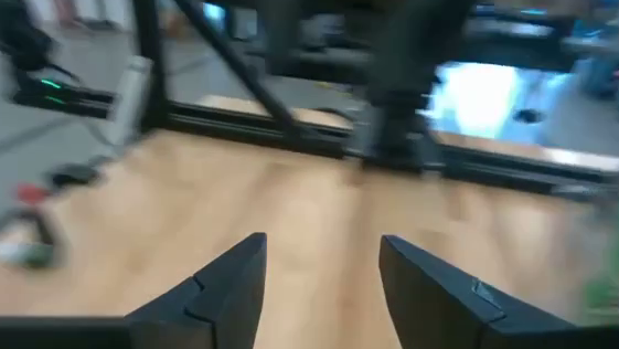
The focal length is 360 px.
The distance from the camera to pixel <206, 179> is 44 centimetres.
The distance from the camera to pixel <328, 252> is 34 centimetres.
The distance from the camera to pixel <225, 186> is 43 centimetres.
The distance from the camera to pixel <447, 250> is 36 centimetres.
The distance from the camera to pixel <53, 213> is 35 centimetres.
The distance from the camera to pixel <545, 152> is 60 centimetres.
